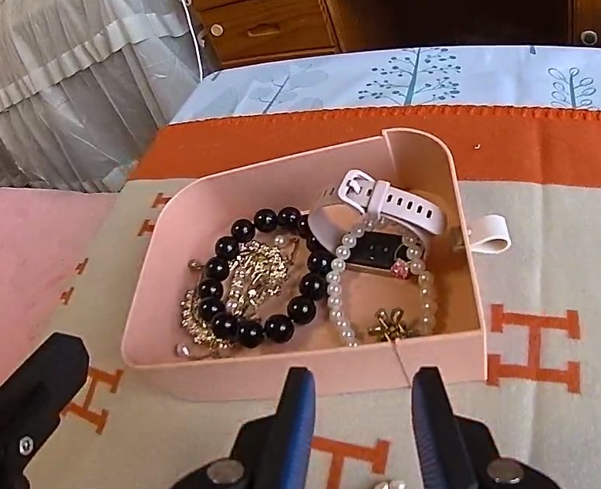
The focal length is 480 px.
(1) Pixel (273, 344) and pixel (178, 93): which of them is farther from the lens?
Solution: Between pixel (273, 344) and pixel (178, 93), the more distant from the lens is pixel (178, 93).
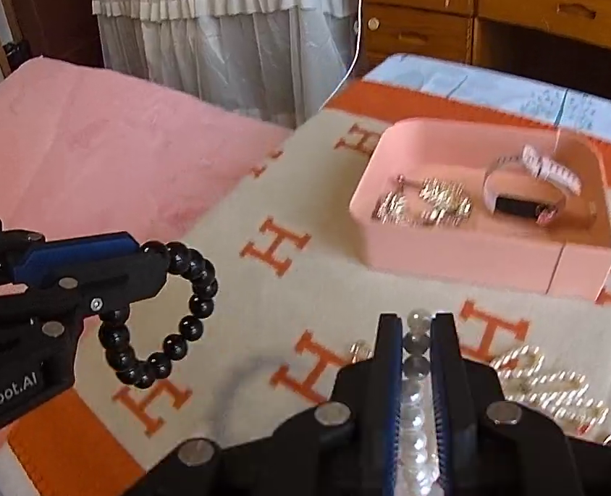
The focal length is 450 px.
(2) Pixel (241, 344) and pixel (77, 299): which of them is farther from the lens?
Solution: Between pixel (241, 344) and pixel (77, 299), the more distant from the lens is pixel (241, 344).
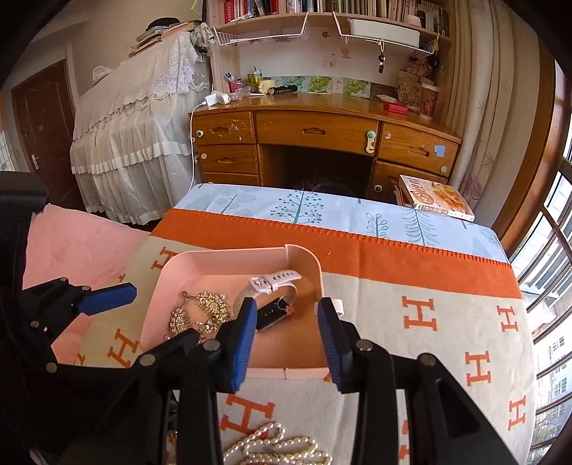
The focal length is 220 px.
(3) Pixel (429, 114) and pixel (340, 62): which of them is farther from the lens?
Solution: Between pixel (429, 114) and pixel (340, 62), the more distant from the lens is pixel (340, 62).
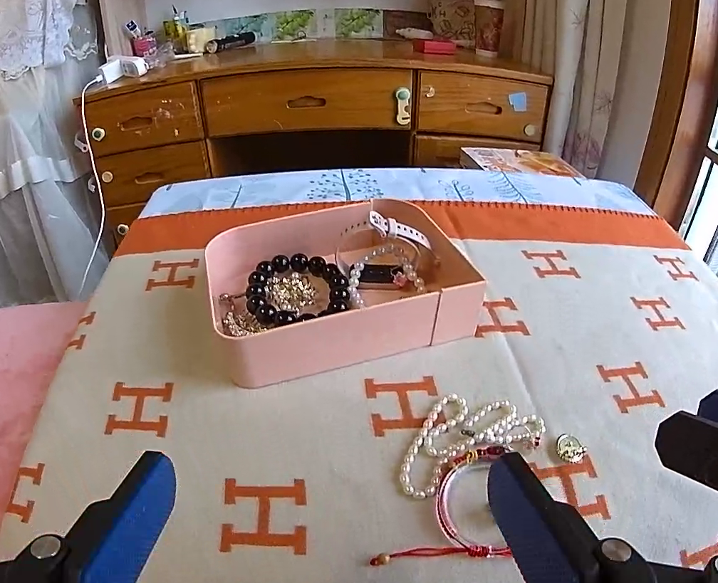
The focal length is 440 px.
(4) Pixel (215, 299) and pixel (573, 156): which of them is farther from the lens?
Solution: Between pixel (215, 299) and pixel (573, 156), the more distant from the lens is pixel (573, 156).
